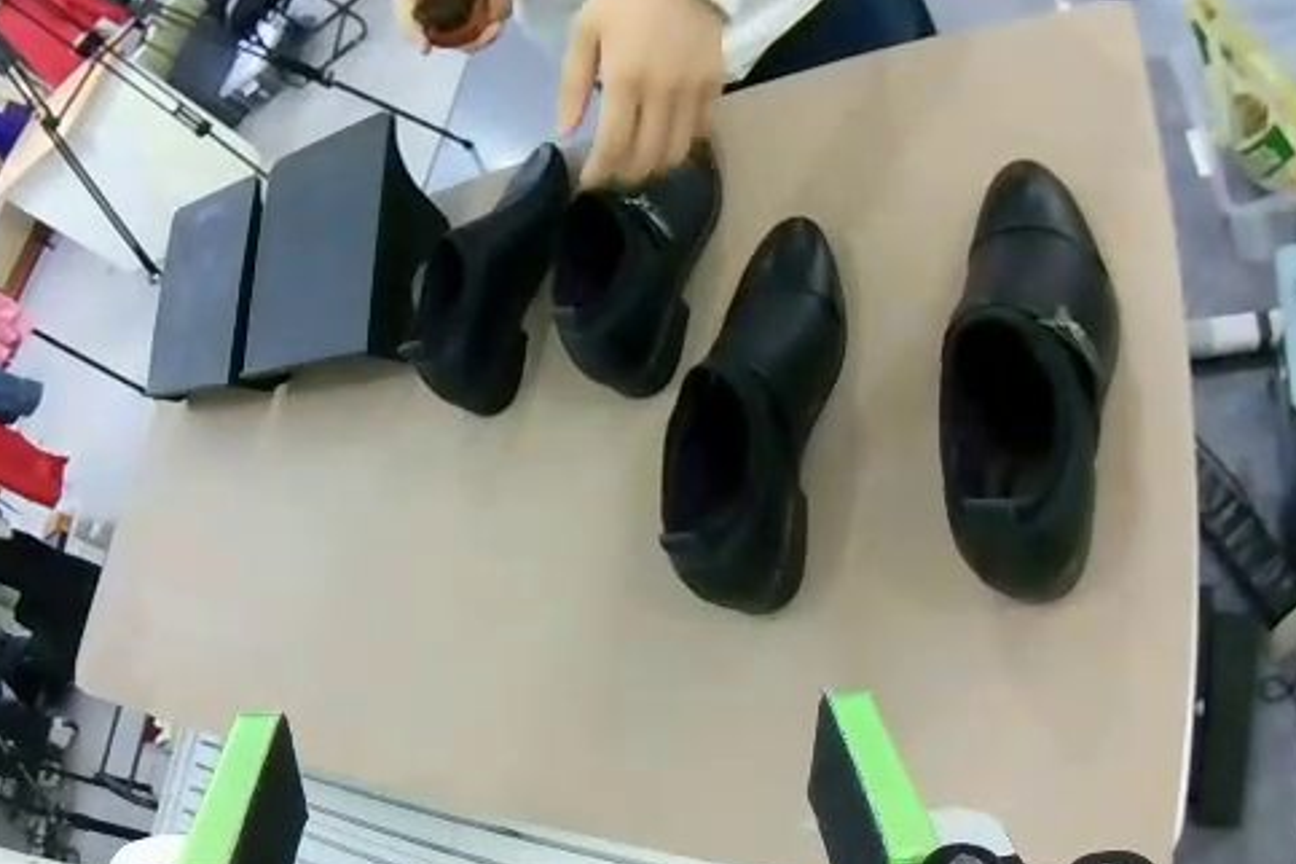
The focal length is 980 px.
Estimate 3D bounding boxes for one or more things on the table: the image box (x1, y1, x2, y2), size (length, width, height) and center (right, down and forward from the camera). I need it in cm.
- black leather shoe: [939, 161, 1119, 604]; [26.7, 8.0, 10.3]; [21.3, -4.4, 50.1] cm
- black leather shoe: [660, 217, 848, 614]; [26.4, 7.3, 9.7]; [7.5, -2.3, 59.5] cm
- black leather shoe: [553, 145, 722, 397]; [20.4, 7.4, 9.1]; [-0.4, -12.6, 71.4] cm

